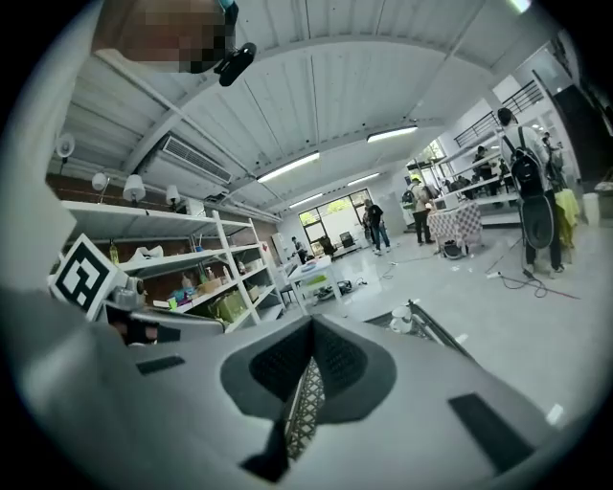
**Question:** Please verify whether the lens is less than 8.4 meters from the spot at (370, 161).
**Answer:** yes

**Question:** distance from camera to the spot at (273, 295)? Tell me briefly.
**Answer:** Somewhere near 2.72 meters.

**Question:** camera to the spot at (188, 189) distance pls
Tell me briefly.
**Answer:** 1.72 meters.

